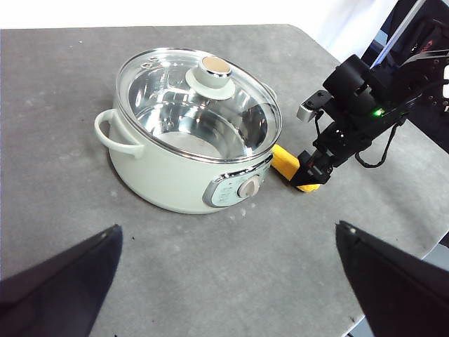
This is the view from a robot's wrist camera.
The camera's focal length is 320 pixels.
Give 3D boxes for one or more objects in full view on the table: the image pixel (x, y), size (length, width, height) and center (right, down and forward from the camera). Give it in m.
- white electric cooking pot: [186, 130], [0.235, 0.231, 0.193], [-0.043, -0.068, 0.480] m

